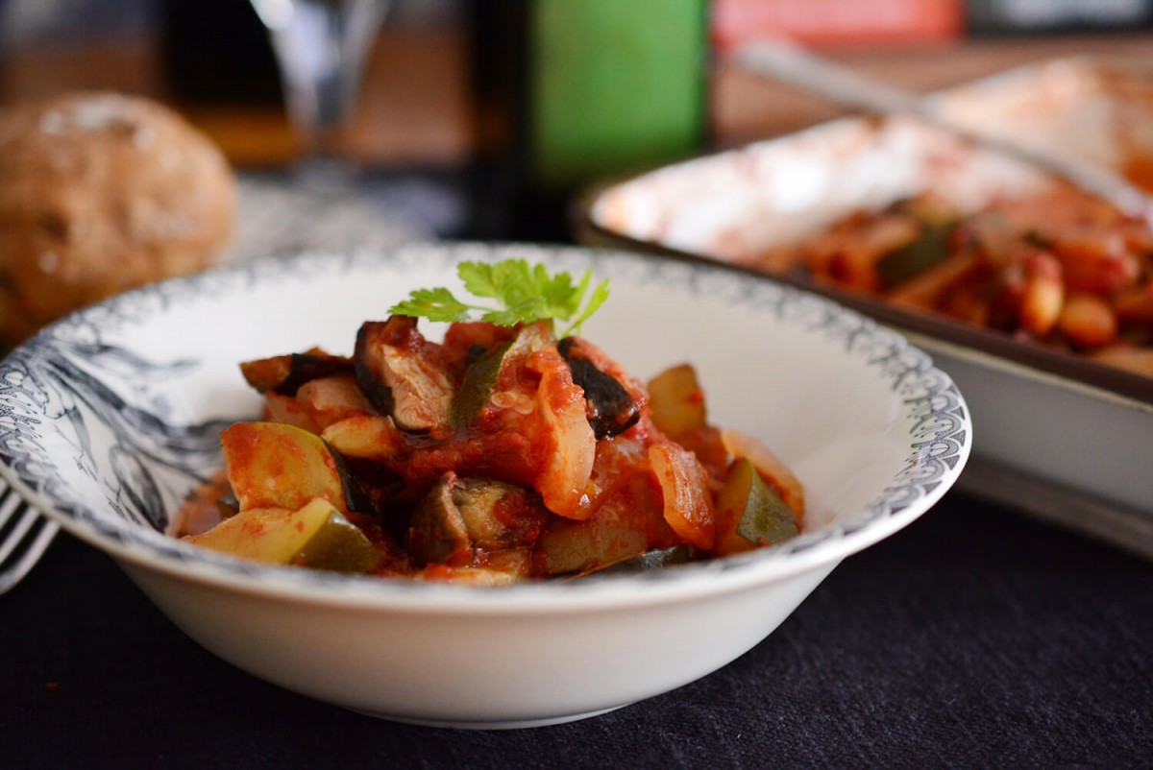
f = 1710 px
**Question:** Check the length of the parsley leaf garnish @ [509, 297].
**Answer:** Somewhere around 4.7 cm.

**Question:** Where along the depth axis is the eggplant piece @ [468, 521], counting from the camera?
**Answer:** The depth is 33.8 cm.

